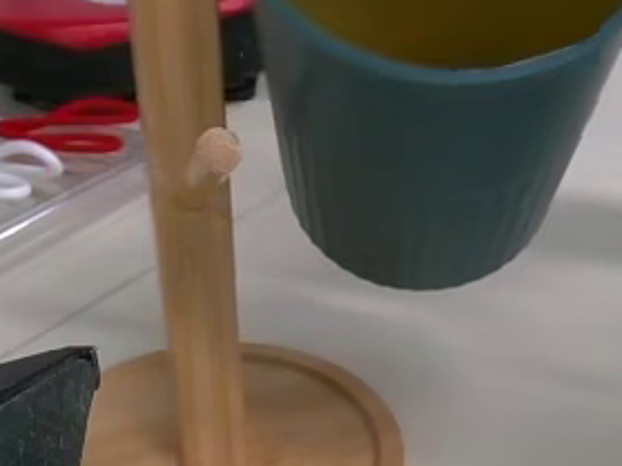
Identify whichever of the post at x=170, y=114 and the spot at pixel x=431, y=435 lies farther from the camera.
The spot at pixel x=431, y=435
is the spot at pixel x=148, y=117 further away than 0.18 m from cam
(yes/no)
Yes
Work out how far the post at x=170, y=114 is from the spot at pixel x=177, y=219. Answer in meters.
0.030 m
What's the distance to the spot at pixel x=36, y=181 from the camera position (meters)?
0.480 m
